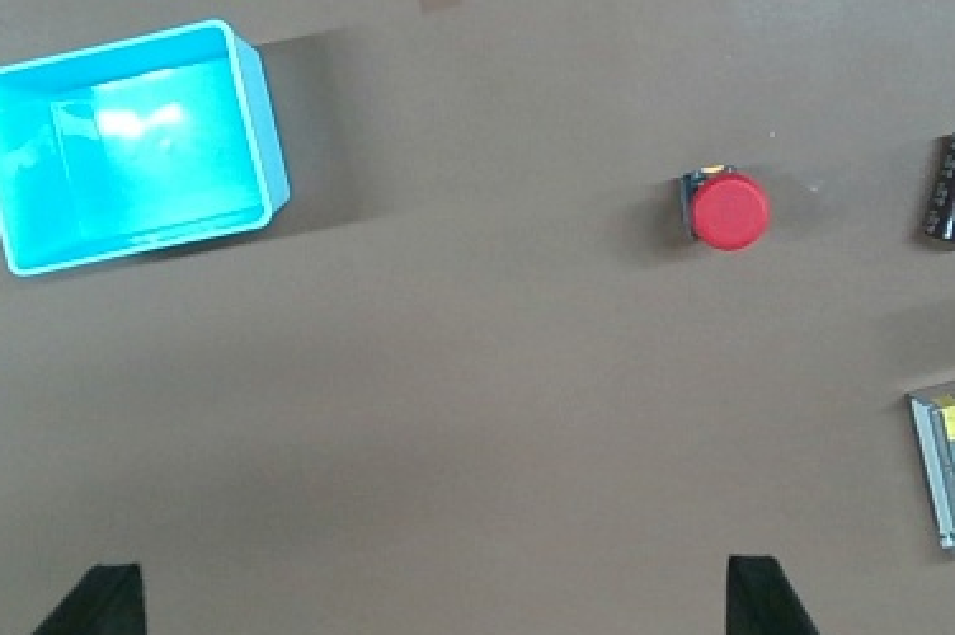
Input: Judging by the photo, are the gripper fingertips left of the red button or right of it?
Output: left
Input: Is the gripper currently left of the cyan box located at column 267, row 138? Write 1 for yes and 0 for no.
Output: 0
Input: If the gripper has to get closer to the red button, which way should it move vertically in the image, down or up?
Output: up
